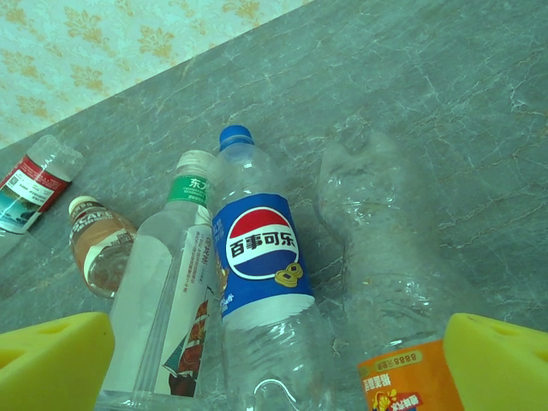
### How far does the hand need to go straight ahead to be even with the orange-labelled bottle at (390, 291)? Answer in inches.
2.8 in in the pointing direction.

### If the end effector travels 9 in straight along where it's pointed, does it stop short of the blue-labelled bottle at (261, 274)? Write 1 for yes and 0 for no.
0

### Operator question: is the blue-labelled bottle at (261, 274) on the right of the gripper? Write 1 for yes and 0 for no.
0

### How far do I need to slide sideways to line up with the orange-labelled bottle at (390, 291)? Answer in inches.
From here, 2.3 in right.

